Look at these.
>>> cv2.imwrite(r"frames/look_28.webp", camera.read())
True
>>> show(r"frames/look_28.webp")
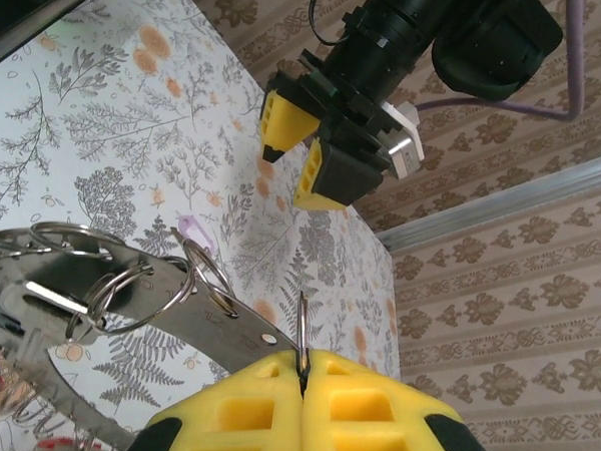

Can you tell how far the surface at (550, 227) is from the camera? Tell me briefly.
About 0.764 metres.

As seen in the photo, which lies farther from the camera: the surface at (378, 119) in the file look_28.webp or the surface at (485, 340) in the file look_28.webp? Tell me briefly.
the surface at (485, 340) in the file look_28.webp

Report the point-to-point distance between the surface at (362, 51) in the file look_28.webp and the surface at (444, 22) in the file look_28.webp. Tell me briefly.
0.064 metres or so.

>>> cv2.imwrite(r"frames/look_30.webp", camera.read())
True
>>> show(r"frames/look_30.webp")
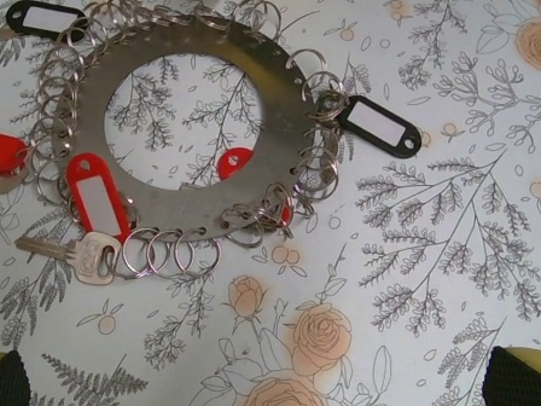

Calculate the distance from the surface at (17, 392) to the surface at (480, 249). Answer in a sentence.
The distance is about 0.214 metres.

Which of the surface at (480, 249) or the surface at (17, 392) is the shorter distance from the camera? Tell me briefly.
Looks like the surface at (17, 392).

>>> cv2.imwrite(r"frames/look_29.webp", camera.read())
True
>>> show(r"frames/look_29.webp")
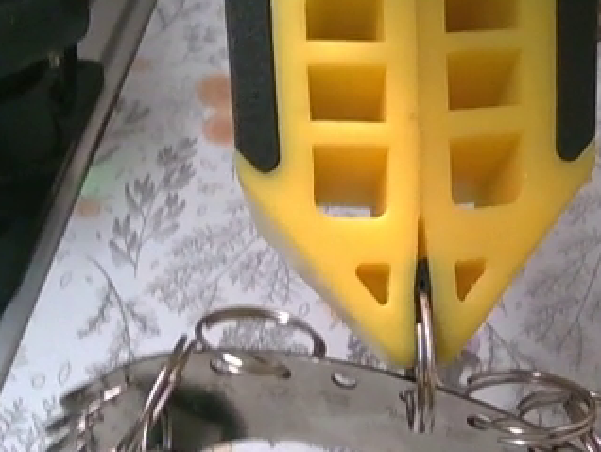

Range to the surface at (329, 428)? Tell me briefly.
About 0.121 metres from the camera.

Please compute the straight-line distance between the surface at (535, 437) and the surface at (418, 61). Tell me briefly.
Best guess: 0.064 metres.

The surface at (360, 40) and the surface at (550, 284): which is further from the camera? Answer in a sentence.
The surface at (550, 284), it's more distant.

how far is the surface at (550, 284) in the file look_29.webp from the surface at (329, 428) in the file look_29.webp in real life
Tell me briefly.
Estimated: 0.334 metres.

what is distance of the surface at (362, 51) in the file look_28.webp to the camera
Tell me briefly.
Maybe 0.270 metres.

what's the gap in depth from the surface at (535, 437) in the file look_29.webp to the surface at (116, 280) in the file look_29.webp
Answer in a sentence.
The surface at (116, 280) in the file look_29.webp sits 0.279 metres further back.

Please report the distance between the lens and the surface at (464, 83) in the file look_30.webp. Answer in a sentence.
The depth is 0.273 metres.

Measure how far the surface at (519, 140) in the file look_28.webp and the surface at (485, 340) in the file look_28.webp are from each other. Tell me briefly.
~0.378 metres

